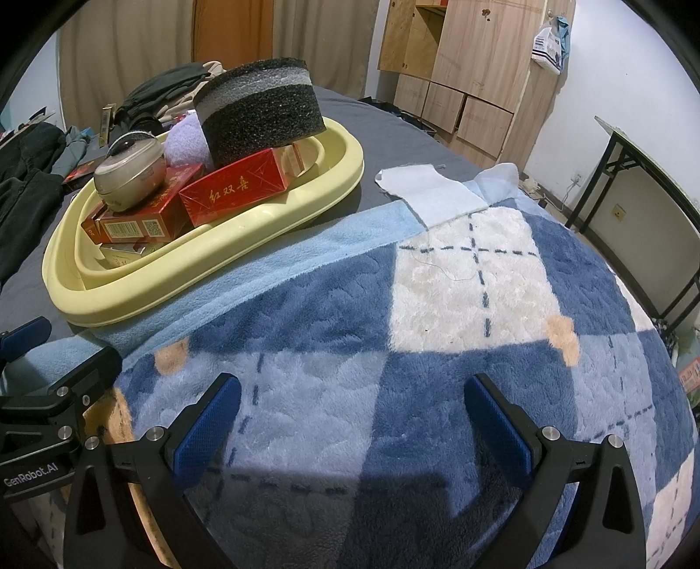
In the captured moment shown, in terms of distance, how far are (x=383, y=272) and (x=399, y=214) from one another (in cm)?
5.5

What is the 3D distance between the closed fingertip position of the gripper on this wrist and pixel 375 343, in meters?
0.020

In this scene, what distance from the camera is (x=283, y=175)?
0.122m

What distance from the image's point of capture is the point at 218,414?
0.277 ft

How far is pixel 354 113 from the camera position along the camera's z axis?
1.065 feet

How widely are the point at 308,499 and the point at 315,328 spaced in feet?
0.245

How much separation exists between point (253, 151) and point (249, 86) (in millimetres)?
35

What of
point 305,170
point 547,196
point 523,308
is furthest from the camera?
point 547,196

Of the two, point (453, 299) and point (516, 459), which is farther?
point (453, 299)

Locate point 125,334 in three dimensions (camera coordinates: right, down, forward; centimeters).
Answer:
(-11.5, 1.8, 9.9)

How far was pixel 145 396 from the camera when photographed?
9.5 cm

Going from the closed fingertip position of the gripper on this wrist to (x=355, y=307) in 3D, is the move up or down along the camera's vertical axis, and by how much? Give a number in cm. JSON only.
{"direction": "up", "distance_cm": 3.2}

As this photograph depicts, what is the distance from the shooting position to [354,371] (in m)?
0.113

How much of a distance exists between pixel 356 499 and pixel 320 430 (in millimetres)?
31

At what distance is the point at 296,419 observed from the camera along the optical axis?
10.0cm

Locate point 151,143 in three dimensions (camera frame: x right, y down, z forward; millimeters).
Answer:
(-117, -89, 104)

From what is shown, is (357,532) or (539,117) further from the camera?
(539,117)

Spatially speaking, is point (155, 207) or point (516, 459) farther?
point (155, 207)

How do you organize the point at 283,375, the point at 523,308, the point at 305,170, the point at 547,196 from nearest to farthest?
the point at 283,375 < the point at 523,308 < the point at 305,170 < the point at 547,196

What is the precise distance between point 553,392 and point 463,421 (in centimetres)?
5.4

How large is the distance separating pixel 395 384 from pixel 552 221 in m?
0.207

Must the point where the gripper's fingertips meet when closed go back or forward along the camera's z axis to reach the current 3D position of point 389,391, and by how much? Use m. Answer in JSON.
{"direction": "back", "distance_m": 0.021}

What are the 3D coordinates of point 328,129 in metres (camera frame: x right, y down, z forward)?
(-0.021, -0.135, 0.187)

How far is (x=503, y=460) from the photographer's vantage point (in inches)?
2.76

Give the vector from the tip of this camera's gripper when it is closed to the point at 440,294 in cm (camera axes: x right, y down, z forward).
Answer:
(4.4, -3.9, 1.1)

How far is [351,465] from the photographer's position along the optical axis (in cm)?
8.9

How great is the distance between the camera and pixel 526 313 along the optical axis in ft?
0.437
